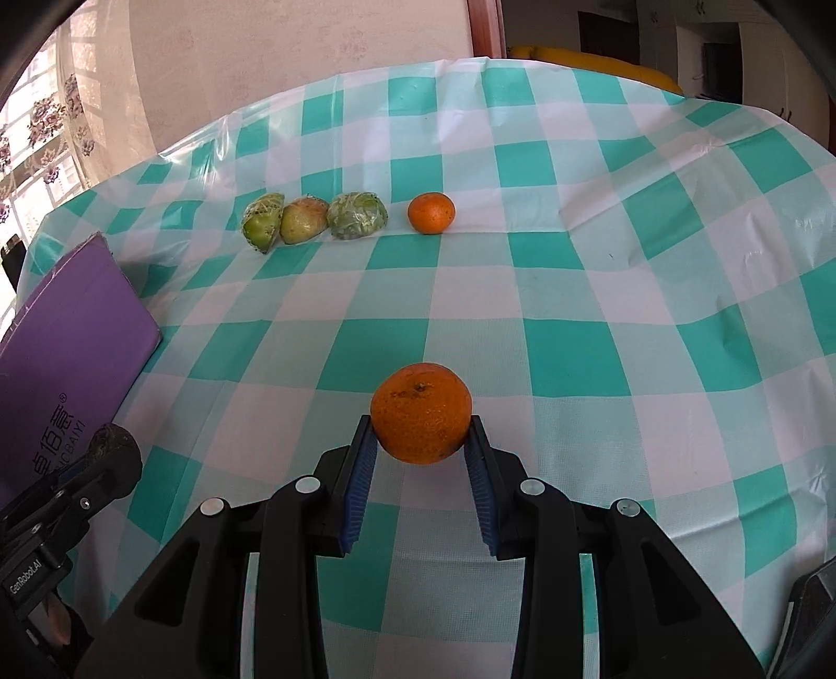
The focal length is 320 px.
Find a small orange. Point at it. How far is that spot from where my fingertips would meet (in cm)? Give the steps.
Where the fingertips would meet: at (422, 435), depth ≈ 12.9 cm
Small orange: at (422, 406), depth ≈ 10.4 cm
Forward = object depth − fingertip depth = 10.4 − 12.9 = -2.5 cm
Right of the fingertips ≈ 0.0 cm
Down from the fingertips ≈ -1.7 cm
Straight-line distance = √(forward² + right² + down²) = √((-2.5)² + 0.0² + (-1.7)²) = 3.0 cm
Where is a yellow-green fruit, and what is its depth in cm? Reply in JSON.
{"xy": [303, 220], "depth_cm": 29.2}
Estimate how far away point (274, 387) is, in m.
0.175
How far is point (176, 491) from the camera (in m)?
0.130
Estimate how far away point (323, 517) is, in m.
0.070
